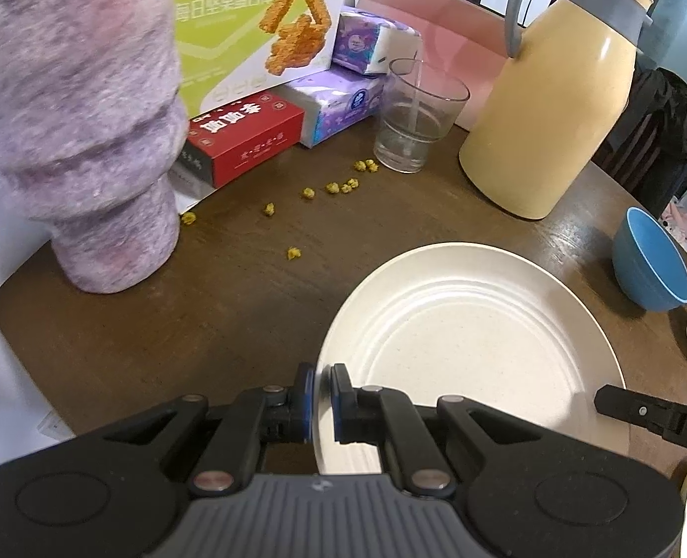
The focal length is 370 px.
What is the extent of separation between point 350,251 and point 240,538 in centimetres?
28.5

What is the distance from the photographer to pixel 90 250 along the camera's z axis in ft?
0.672

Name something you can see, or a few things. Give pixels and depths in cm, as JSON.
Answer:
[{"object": "purple vase", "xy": [78, 123], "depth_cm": 12.4}, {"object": "cream plate", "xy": [470, 347], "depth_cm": 20.4}, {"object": "brown table", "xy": [177, 327], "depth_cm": 24.8}]

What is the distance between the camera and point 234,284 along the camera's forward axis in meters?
0.278

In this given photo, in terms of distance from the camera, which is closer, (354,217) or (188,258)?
(188,258)

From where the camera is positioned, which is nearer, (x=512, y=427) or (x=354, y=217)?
(x=512, y=427)

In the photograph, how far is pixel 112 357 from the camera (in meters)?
0.223

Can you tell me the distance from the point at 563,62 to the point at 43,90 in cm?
39.3

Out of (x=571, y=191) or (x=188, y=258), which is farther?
(x=571, y=191)

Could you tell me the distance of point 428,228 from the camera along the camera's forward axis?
0.360 metres

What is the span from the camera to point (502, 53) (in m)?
0.417

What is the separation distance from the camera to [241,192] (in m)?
0.331

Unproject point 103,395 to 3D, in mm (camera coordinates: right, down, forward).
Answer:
(-163, 80, 207)

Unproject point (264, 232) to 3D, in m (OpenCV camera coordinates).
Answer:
(-0.068, -0.040, 0.312)

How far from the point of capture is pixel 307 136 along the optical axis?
372 millimetres

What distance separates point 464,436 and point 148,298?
25.0cm

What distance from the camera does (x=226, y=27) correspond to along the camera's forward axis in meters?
0.234

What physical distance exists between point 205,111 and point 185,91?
3.5 centimetres
